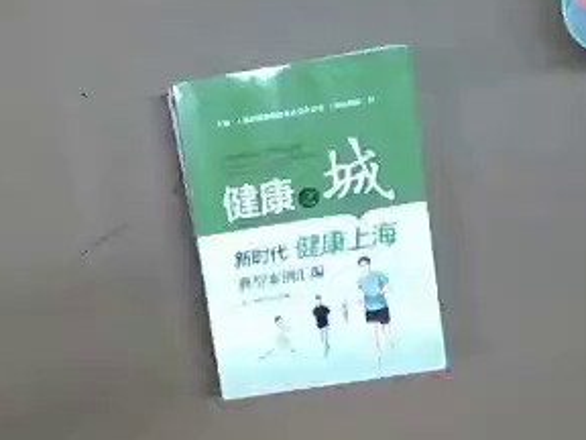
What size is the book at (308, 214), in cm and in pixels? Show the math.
Actual size ~ 23.8 cm
Edges: (288, 66), (331, 383)
Apparent size = sqrt((331 - 288)**2 + (383 - 66)**2) = 320 px
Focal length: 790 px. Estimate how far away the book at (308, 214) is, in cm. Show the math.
Distance from the camera = focal length * actual size / apparent size = 790 * 23.8 / 320 = 58.8 cm
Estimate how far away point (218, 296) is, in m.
0.593
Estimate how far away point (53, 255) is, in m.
0.626
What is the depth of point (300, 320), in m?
0.596
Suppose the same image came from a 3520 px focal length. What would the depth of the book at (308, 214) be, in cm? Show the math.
Distance from the camera = focal length * actual size / apparent size = 3520 * 23.8 / 320 = 261.8 cm
